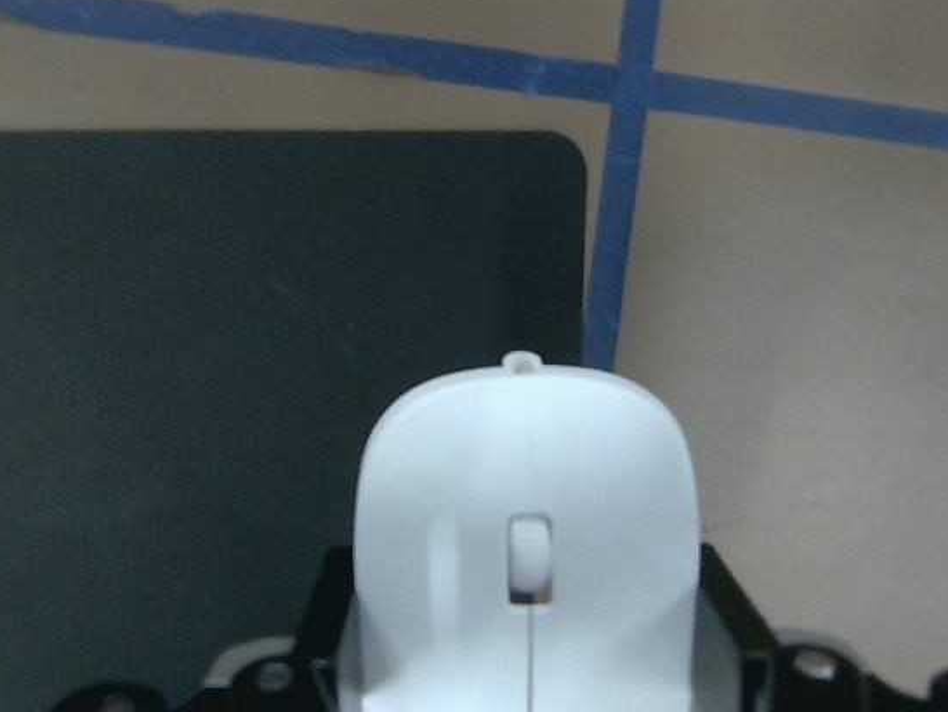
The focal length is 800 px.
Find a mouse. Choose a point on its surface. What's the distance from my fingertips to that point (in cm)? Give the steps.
Where the fingertips would meet: at (519, 591), depth ~ 16.0 cm
Mouse: at (530, 534), depth ~ 12.7 cm
Forward = object depth - fingertip depth = 12.7 - 16.0 = -3.3 cm
Right of the fingertips ~ -0.1 cm
Down from the fingertips ~ -2.1 cm
Straight-line distance = sqrt(forward**2 + right**2 + down**2) = sqrt((-3.3)**2 + (-0.1)**2 + (-2.1)**2) = 3.9 cm
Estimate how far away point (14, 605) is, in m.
0.21
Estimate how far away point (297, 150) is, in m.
0.20
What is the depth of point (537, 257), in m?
0.21
